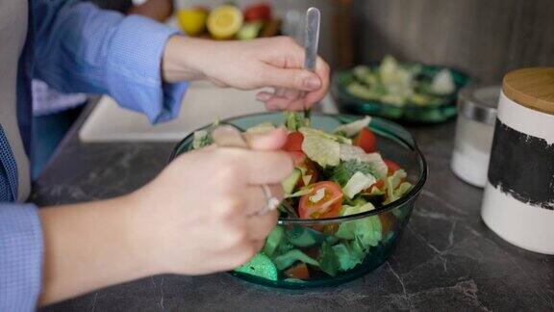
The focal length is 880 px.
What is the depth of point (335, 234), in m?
0.801
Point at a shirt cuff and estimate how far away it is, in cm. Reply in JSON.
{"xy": [142, 69], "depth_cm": 100.5}
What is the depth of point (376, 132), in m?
1.008
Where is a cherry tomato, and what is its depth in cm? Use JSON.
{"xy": [323, 203], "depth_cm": 82.6}
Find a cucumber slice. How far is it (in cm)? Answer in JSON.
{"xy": [260, 268], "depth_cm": 82.8}
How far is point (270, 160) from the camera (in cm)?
68.8
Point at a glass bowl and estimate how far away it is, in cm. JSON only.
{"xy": [340, 232], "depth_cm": 80.1}
